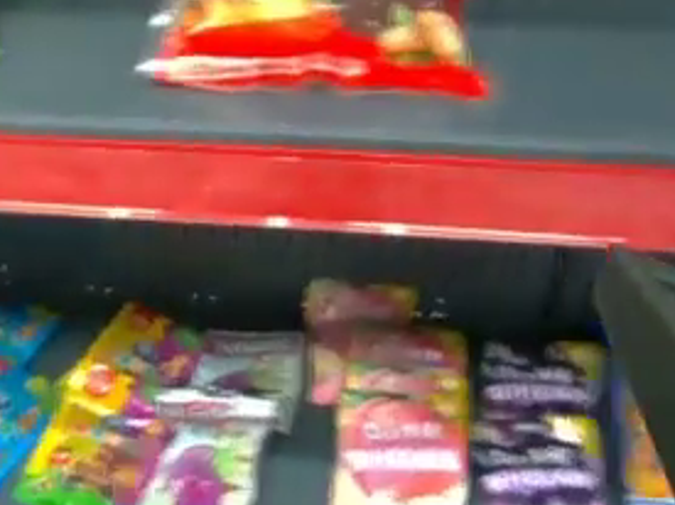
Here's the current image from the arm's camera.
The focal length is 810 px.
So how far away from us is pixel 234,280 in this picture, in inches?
33.6 in

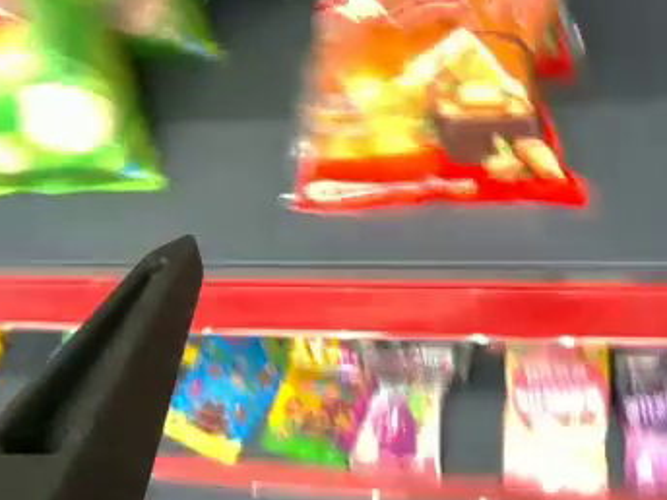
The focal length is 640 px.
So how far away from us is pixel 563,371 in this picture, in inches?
26.4 in

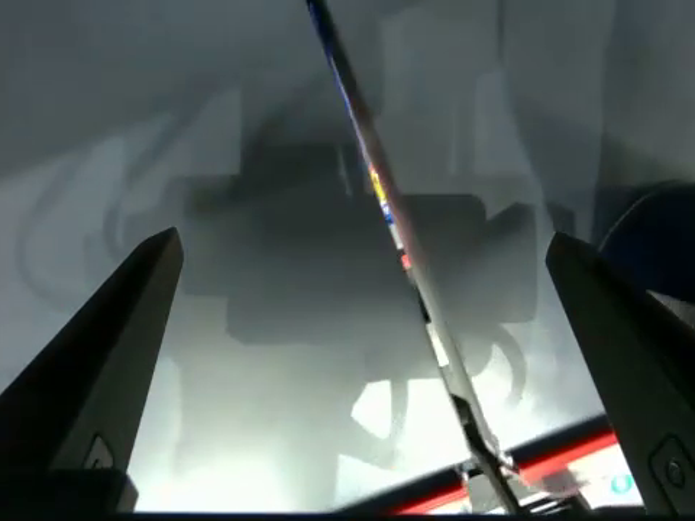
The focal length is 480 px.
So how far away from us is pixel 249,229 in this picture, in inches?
5.6 in

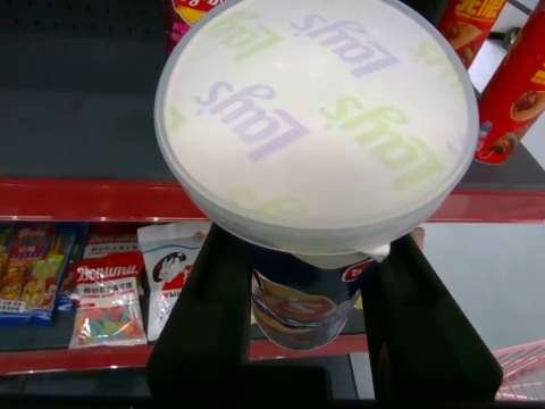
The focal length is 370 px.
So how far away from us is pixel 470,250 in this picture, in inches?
61.4 in

